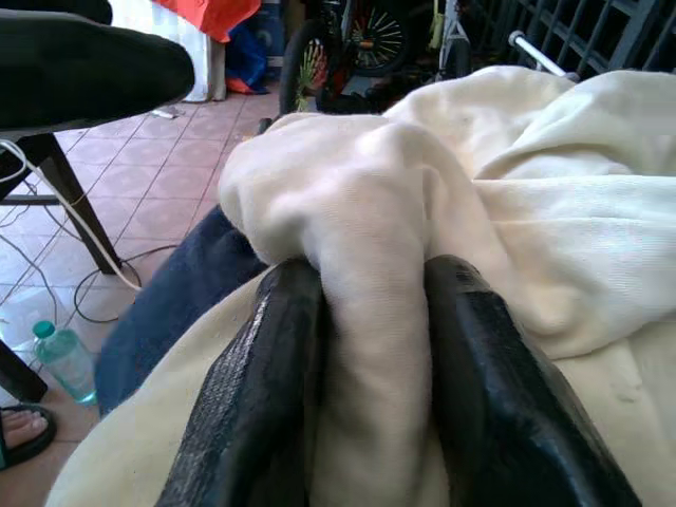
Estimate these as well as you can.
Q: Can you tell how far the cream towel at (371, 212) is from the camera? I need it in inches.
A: 3.1 in or so.
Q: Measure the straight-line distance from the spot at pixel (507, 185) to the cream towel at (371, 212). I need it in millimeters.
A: About 60 mm apart.
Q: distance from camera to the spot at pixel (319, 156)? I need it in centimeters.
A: The spot at pixel (319, 156) sits about 9.9 cm away.
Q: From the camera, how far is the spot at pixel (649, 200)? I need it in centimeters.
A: Its depth is about 9.4 cm.
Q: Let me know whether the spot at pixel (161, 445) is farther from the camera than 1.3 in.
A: yep
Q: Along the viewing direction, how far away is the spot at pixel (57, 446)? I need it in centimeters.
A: Maybe 82.1 cm.
